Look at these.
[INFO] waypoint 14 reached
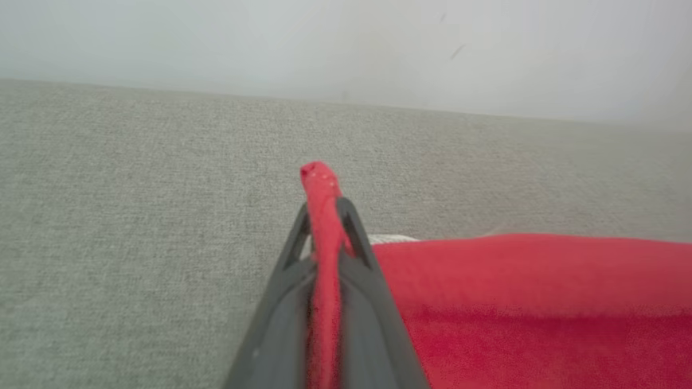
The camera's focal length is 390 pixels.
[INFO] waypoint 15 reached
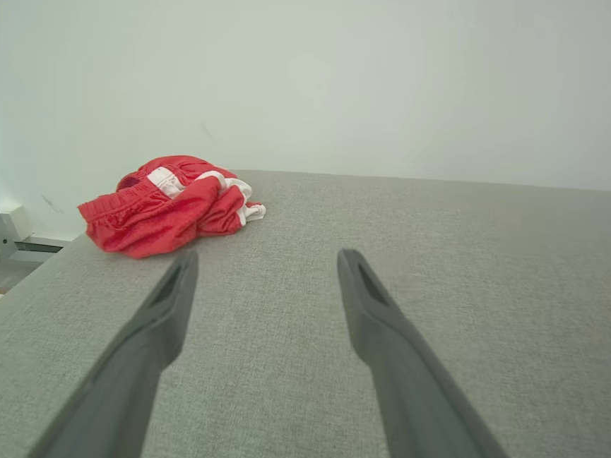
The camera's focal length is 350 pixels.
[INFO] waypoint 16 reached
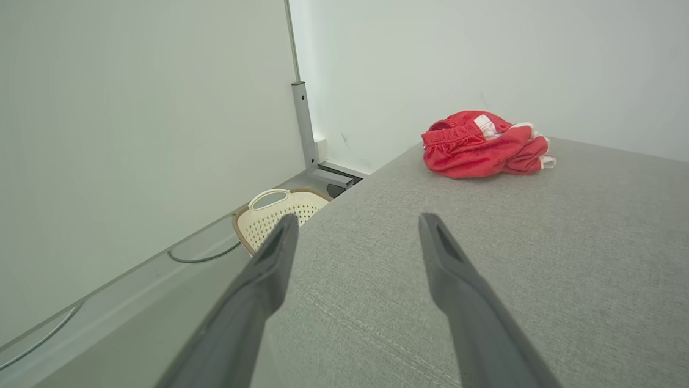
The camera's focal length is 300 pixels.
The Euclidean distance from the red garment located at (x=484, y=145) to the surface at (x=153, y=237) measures 74.9 cm.
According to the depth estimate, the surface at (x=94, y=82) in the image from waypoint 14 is 37.3 cm from the camera.
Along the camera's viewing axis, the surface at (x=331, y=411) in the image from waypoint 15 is 19.5 cm out.
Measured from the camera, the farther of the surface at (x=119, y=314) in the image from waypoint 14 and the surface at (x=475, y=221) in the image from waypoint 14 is the surface at (x=475, y=221) in the image from waypoint 14.
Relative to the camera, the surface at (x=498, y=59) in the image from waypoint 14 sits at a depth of 45.8 cm.
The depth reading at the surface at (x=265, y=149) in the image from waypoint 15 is 66.7 cm.
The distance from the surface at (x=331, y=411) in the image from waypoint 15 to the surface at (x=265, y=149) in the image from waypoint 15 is 54.5 cm.
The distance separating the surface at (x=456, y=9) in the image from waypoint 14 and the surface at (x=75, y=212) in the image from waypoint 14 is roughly 39.6 cm.
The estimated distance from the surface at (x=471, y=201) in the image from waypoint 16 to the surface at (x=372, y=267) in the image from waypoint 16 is 14.6 cm.
